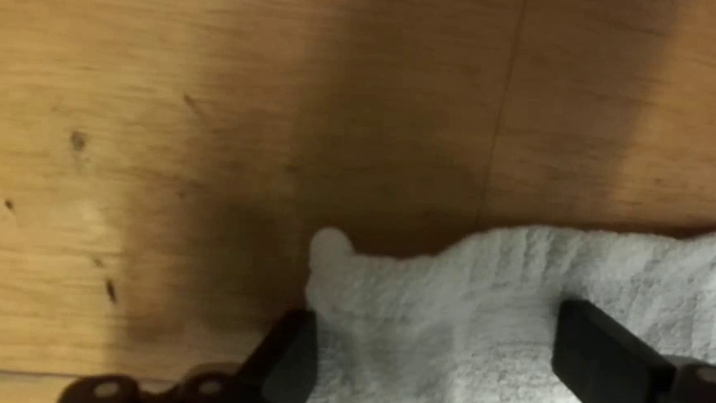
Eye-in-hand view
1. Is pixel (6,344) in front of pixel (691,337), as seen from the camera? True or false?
True.
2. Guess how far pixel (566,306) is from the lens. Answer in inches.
6.1 inches.
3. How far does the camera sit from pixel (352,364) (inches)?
6.2 inches.
